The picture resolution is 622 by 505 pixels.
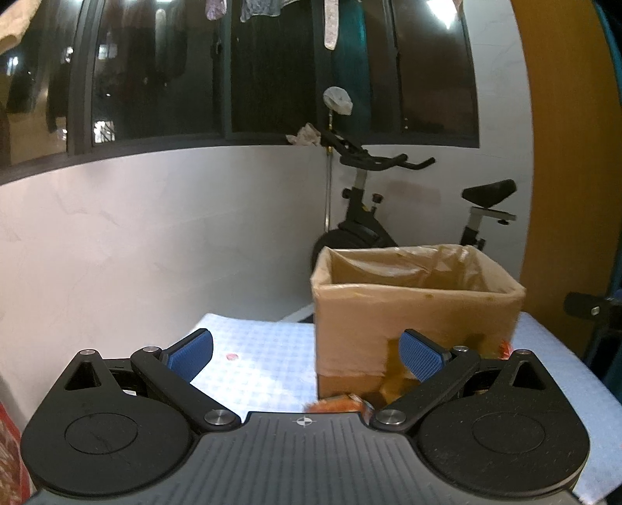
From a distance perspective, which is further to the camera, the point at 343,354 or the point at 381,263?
the point at 381,263

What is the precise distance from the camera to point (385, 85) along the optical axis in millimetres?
1288

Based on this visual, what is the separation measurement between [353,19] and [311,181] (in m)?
1.092

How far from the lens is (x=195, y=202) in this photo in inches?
42.00

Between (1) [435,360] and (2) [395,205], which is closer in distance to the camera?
(1) [435,360]

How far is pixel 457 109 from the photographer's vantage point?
106.7 centimetres

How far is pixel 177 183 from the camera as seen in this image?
3.265 ft

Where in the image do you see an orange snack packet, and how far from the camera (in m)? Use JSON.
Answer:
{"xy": [338, 404], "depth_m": 0.343}

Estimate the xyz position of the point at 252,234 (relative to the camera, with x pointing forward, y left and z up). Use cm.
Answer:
(127.1, 26.8, 10.5)

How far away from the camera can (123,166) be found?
0.817 m

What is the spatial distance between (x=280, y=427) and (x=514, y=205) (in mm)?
1346

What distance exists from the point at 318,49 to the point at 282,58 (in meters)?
0.269

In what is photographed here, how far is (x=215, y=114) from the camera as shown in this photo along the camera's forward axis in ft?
3.630

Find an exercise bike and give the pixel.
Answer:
[373, 218]

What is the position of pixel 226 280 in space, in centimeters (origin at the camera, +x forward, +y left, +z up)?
(121.8, 37.5, -9.9)

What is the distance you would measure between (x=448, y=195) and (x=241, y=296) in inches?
41.84

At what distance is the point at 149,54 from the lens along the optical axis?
2.688 feet

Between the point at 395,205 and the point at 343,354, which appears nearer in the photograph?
the point at 343,354

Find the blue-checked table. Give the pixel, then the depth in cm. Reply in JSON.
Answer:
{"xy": [264, 350], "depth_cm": 57.6}

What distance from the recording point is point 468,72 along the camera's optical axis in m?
0.960

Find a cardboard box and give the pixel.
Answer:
(416,323)
